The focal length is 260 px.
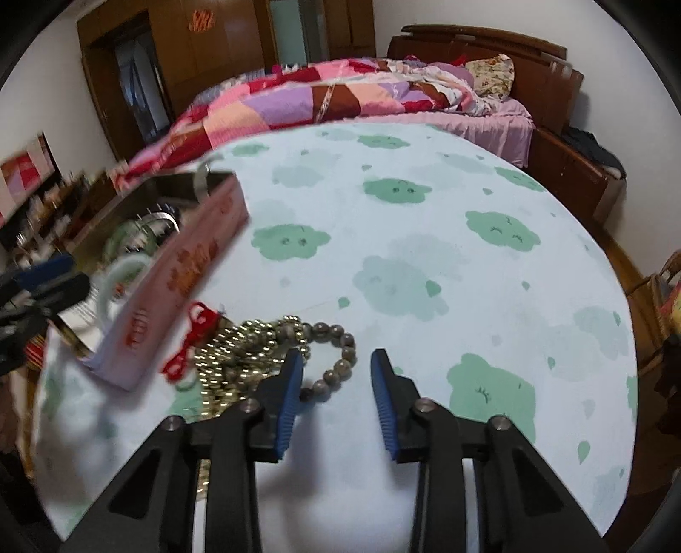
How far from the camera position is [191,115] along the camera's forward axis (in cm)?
102.6

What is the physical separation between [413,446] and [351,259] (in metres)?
0.14

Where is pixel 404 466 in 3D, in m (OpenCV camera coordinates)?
(0.034, 0.083, 0.100)

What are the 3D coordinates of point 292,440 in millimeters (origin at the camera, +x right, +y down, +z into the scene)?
(-20, 75, 113)

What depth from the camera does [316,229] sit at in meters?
0.21

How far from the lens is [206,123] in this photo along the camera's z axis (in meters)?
0.72

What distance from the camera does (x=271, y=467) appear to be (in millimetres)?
105

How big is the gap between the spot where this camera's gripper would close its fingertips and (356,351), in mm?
17

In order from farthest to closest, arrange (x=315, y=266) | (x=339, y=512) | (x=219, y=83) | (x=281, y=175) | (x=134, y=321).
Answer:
(x=219, y=83) > (x=281, y=175) > (x=315, y=266) > (x=134, y=321) > (x=339, y=512)

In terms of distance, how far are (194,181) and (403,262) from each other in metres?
0.20

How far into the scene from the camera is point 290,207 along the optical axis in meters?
0.23

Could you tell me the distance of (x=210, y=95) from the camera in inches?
48.29

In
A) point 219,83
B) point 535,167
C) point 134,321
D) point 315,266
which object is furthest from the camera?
point 219,83

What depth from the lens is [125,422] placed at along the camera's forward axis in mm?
114

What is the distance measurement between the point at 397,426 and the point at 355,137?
35.2 centimetres

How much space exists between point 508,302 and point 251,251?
19.5 centimetres

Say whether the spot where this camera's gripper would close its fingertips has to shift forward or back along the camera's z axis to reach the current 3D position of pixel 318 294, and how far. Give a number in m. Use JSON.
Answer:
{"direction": "forward", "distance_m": 0.039}

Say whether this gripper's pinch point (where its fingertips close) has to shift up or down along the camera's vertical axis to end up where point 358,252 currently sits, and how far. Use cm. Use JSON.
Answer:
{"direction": "up", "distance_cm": 6.4}

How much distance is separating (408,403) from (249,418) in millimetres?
52

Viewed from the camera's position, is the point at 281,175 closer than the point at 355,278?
No

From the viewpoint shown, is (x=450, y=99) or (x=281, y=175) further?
(x=450, y=99)

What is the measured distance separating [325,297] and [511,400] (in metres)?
0.13

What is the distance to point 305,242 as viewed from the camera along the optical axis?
200mm

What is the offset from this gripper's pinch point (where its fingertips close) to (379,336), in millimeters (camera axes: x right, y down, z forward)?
(26, -10, 16)

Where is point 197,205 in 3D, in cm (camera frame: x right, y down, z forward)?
(-14.6, -9.2, 24.6)

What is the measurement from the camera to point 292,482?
100 mm
